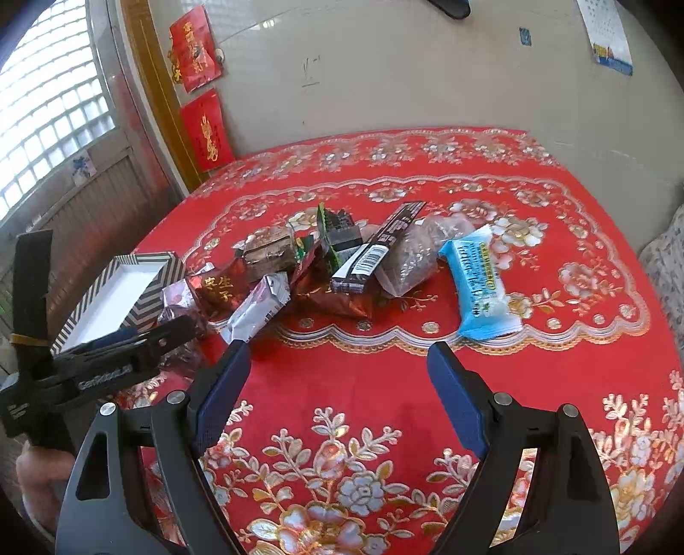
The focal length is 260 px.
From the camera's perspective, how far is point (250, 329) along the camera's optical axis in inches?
6.85

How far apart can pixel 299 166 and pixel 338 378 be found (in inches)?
17.35

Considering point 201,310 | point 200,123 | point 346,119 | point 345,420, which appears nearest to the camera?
point 345,420

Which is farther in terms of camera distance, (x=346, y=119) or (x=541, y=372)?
(x=346, y=119)

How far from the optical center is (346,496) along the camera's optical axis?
0.368 ft

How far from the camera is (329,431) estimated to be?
0.145 m

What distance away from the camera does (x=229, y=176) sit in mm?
576

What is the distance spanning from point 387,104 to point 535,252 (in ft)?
1.737

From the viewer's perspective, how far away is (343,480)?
12.0 cm

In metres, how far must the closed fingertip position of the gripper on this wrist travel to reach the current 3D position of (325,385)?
0.055

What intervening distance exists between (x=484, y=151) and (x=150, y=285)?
560 millimetres

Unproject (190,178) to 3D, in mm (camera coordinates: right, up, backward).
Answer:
(-508, 345, -751)

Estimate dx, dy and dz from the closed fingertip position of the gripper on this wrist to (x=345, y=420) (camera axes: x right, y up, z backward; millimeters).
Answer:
(3, -52, -19)

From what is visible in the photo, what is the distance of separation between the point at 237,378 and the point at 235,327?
7.9 cm

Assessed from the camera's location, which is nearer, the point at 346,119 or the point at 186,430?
the point at 186,430

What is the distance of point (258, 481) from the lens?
0.125m

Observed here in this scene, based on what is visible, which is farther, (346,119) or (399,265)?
(346,119)

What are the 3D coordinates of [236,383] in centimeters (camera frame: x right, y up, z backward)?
(-4.2, -4.2, -9.6)

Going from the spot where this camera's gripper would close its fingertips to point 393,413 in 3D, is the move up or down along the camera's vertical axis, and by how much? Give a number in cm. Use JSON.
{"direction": "down", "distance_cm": 4.7}

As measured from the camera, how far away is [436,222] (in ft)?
0.705

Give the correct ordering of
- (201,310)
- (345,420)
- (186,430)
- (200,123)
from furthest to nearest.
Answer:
(200,123) → (201,310) → (345,420) → (186,430)

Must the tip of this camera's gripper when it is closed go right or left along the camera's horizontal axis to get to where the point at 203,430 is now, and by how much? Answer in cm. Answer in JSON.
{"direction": "left", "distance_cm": 4.2}

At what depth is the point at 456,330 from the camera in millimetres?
175

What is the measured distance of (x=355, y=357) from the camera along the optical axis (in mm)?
180

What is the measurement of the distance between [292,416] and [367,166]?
15.43 inches

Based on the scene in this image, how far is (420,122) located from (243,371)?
2.178 feet

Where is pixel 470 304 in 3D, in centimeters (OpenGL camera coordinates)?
(8.9, -1.7, -16.2)
